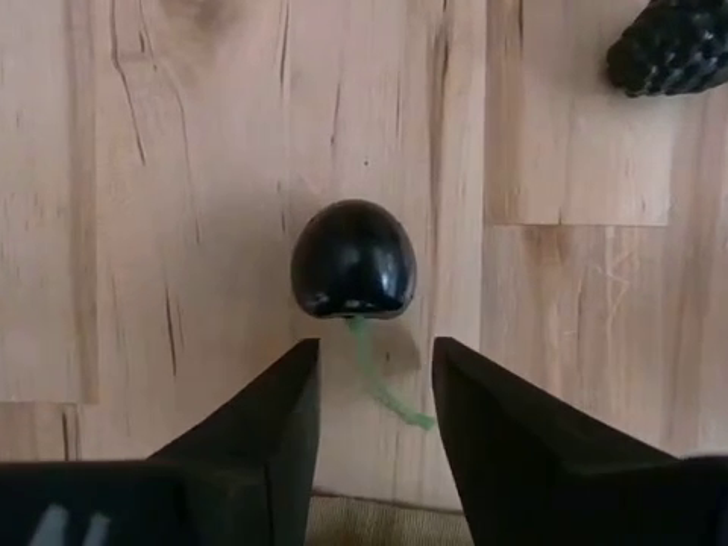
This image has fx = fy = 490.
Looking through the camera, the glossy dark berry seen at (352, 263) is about 9.2 centimetres away.
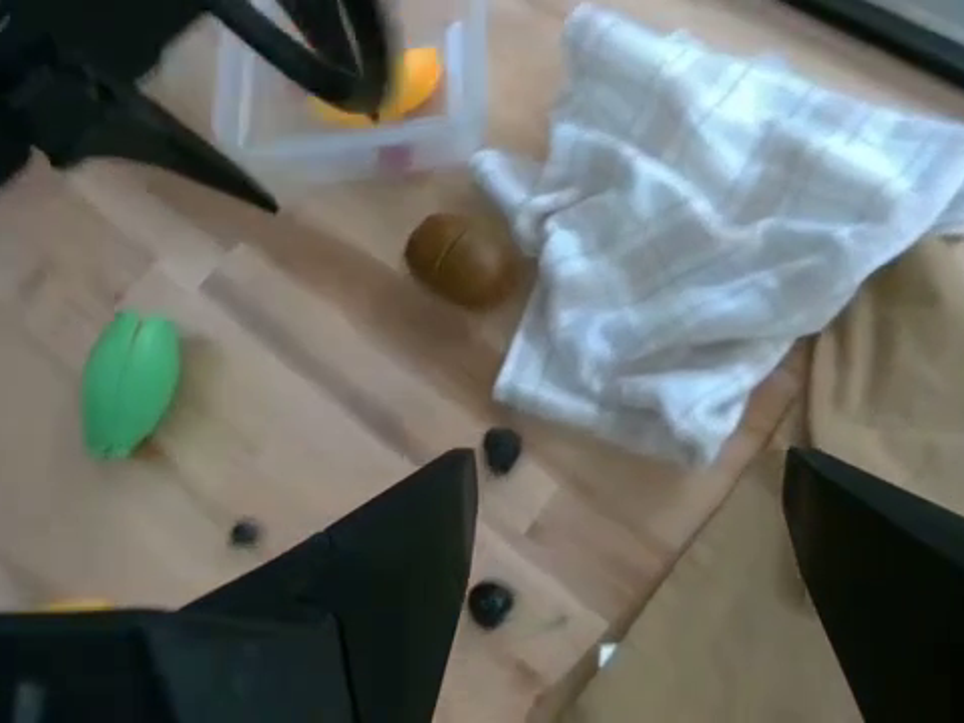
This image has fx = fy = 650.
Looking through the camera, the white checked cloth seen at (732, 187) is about 37.5 centimetres away.
